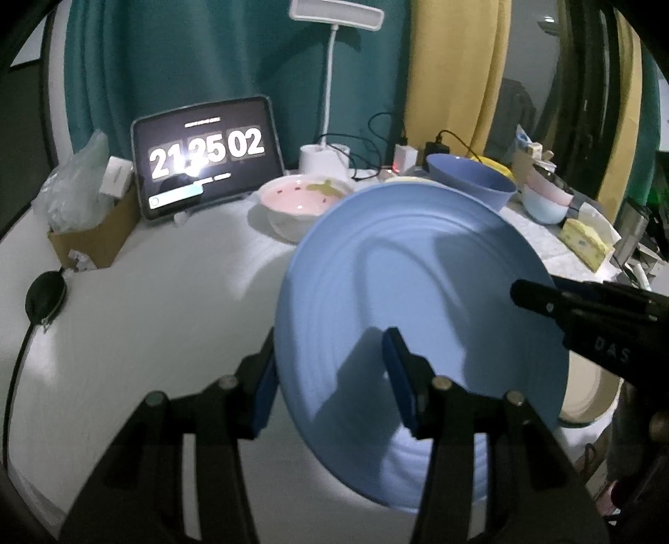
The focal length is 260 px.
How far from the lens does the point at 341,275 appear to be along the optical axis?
0.137 meters

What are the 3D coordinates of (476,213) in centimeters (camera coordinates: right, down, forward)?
(10.5, -4.2, 16.4)

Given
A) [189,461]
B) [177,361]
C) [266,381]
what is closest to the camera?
[266,381]

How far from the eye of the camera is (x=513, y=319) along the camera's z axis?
5.62 inches

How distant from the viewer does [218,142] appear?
1.141ft

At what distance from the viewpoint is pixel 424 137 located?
46.8 cm

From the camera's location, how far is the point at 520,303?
0.447ft

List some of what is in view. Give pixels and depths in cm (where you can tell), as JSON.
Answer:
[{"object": "large blue plate", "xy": [418, 293], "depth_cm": 14.8}, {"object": "cardboard box", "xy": [96, 239]}]

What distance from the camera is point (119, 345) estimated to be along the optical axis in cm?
17.9

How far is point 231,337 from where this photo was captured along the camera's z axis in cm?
20.7

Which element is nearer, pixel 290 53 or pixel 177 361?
pixel 177 361

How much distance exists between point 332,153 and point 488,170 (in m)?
0.297

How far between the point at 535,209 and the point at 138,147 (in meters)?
0.728

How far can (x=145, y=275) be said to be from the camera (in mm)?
251

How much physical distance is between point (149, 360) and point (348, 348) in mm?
184

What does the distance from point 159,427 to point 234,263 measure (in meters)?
0.242

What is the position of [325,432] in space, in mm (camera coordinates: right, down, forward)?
(-3, 64, 86)

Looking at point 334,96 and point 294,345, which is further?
point 334,96
